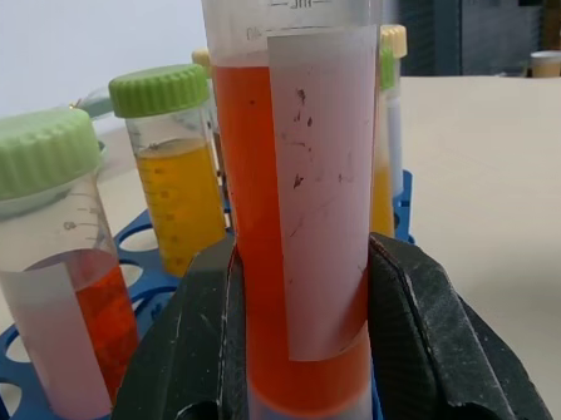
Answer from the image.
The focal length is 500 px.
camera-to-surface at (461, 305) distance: 7.3 centimeters
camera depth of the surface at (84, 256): 11.3 centimeters
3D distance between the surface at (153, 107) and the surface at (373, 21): 10.2 centimeters
